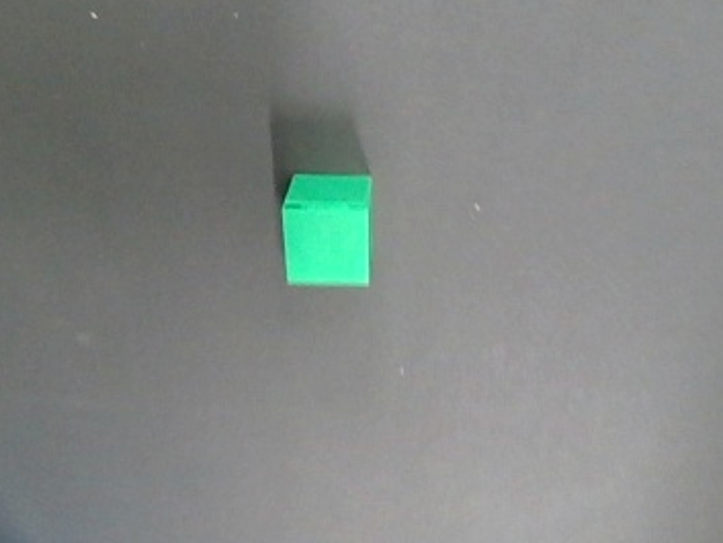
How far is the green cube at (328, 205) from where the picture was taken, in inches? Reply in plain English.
The camera is separated from the green cube at (328, 205) by 12.6 in.
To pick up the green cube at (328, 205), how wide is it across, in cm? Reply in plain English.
A grasp on the green cube at (328, 205) requires a jaw opening of about 3.5 cm.
